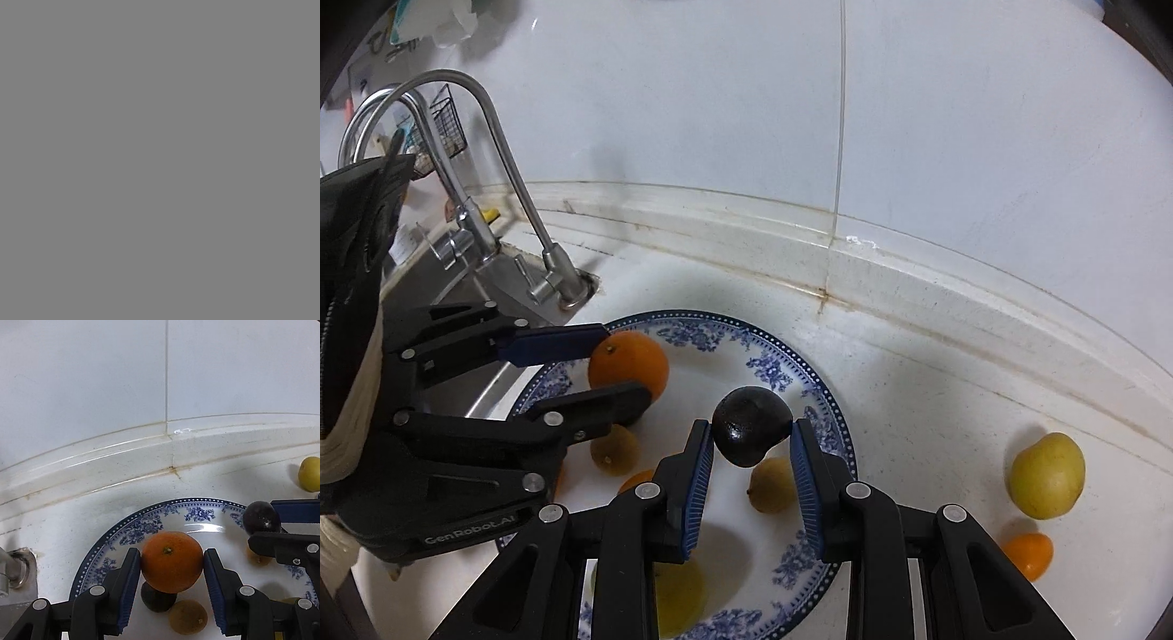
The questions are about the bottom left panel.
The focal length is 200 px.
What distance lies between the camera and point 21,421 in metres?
0.16

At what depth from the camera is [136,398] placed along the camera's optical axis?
194 millimetres

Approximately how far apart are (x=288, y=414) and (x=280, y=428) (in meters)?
0.04

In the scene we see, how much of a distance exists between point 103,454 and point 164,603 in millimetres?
161

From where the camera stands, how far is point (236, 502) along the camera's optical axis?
0.697ft

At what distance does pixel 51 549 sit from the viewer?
17.5 cm

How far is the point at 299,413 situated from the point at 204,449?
20.6 cm

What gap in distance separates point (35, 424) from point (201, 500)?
0.19m

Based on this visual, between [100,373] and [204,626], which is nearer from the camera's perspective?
[204,626]

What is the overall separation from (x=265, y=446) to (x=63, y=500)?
301 mm

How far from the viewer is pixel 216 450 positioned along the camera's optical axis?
25.8 cm

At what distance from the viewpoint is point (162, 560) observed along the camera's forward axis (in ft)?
0.34

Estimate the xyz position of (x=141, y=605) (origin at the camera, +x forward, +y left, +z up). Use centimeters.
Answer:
(13.2, 1.6, -9.6)

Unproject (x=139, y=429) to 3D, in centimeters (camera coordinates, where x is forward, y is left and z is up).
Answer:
(21.8, 2.3, 5.7)

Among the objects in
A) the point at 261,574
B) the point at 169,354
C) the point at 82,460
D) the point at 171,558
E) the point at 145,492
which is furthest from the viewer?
the point at 145,492

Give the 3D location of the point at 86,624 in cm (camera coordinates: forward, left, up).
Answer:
(5.1, 2.6, -4.8)

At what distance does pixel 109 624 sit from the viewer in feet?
0.19

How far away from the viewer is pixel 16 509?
0.20 m

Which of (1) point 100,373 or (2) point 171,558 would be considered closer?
(2) point 171,558

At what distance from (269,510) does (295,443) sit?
26.9cm

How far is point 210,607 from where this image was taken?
0.13 metres

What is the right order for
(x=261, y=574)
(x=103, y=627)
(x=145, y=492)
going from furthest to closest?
1. (x=145, y=492)
2. (x=261, y=574)
3. (x=103, y=627)

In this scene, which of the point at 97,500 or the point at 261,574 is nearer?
the point at 261,574
